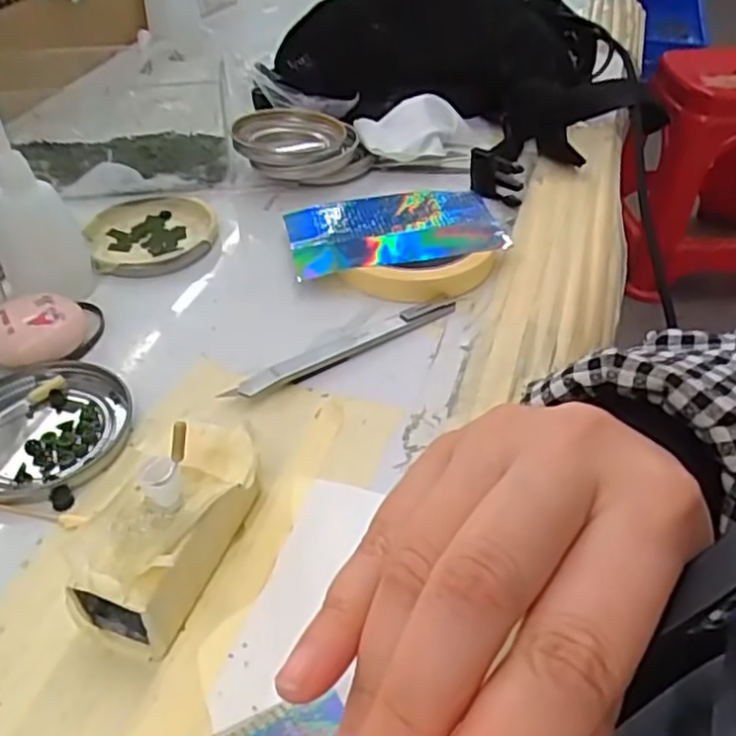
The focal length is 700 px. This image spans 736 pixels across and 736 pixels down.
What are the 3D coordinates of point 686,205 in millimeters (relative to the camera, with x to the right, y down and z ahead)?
(723, -370, 1599)

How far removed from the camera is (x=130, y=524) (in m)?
0.242

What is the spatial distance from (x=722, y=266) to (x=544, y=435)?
1.686 metres

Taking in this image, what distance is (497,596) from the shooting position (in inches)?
5.07

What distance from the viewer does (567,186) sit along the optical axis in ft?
1.582

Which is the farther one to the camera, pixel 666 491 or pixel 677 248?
pixel 677 248

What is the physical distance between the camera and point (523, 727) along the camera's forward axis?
123 mm

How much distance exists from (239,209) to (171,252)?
65mm

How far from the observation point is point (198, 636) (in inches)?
9.67

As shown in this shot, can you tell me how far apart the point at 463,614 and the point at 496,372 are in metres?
0.221

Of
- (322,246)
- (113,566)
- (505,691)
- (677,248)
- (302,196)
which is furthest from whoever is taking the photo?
(677,248)

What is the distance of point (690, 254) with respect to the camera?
63.10 inches

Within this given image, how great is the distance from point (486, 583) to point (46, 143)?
51.7 cm

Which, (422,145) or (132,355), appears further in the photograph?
(422,145)

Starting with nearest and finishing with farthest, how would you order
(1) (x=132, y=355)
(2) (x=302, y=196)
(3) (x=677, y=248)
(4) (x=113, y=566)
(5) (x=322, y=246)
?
(4) (x=113, y=566) < (1) (x=132, y=355) < (5) (x=322, y=246) < (2) (x=302, y=196) < (3) (x=677, y=248)

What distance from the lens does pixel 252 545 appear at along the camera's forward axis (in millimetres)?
275

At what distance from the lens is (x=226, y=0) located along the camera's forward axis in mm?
882

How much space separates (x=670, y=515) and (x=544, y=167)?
0.409 m

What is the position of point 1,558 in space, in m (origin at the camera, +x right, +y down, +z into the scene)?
(-0.141, 0.073, 0.271)

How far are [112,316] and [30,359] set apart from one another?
57mm

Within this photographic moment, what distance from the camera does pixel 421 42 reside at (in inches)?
23.43

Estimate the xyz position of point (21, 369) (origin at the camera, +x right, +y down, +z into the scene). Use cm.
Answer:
(-16.8, 0.1, 34.1)

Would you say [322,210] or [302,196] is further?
[302,196]
